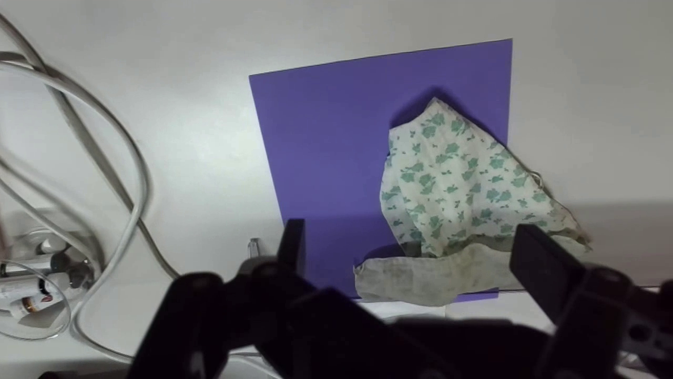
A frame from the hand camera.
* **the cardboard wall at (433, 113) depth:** No cardboard wall in this image.
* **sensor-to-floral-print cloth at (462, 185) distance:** 42 cm.
